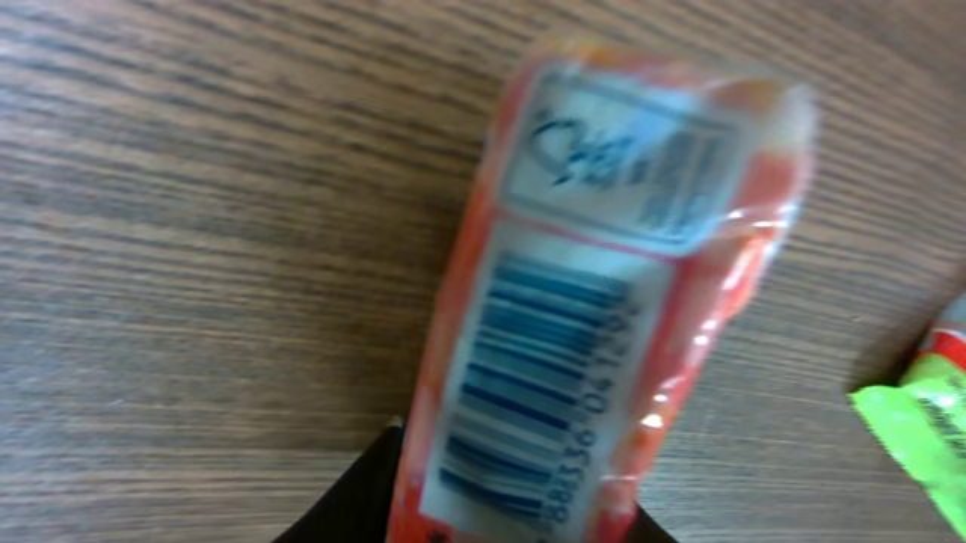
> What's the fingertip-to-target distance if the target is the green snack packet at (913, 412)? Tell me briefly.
5.5 inches.
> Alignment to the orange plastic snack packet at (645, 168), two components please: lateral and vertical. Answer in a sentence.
Shift it 0.7 inches to the right and 2.3 inches up.
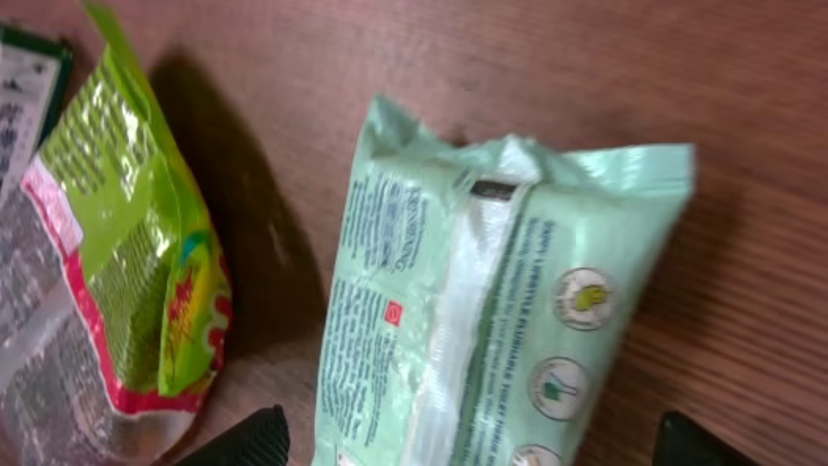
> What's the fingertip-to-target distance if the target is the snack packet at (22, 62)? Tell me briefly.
9.4 inches.
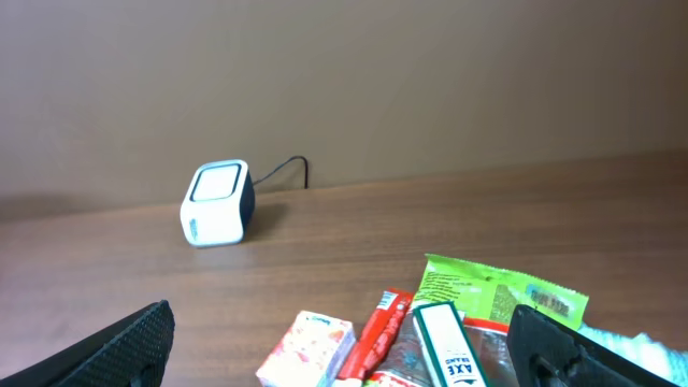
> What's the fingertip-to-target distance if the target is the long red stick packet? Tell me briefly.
8.3 inches.
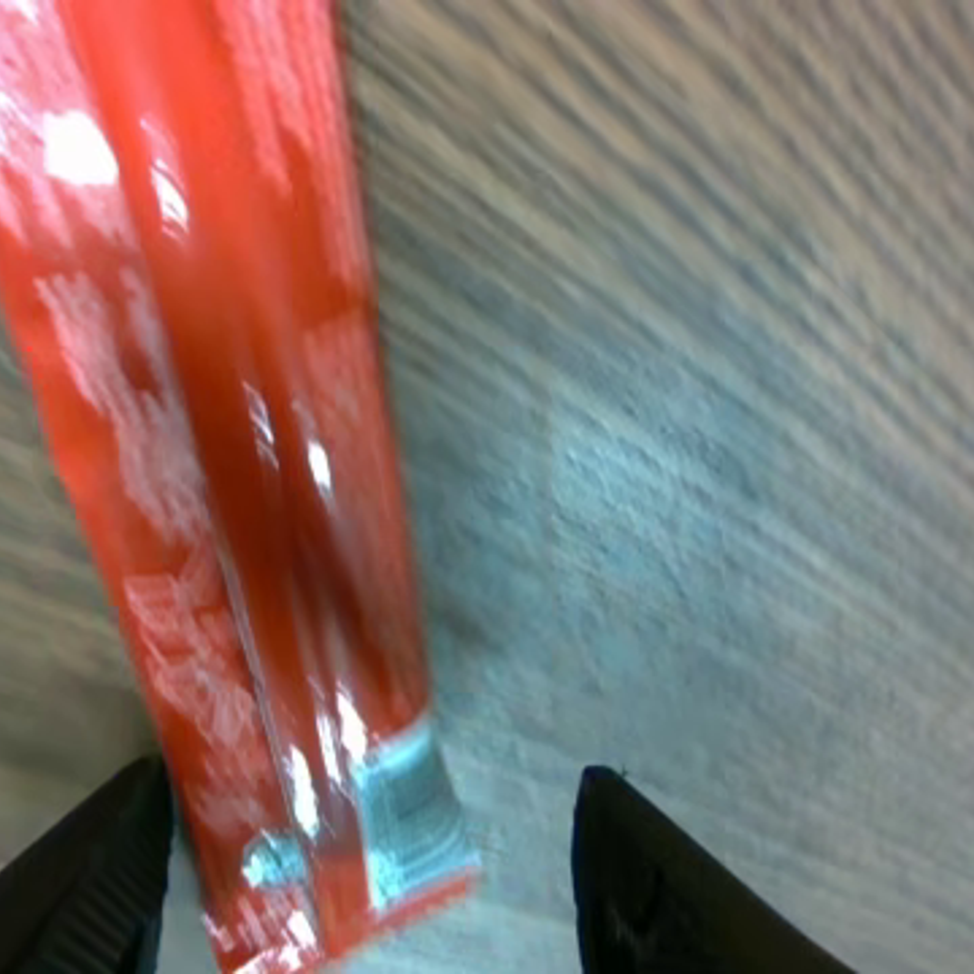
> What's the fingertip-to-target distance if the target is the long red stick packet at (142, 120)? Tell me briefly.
2.8 inches.
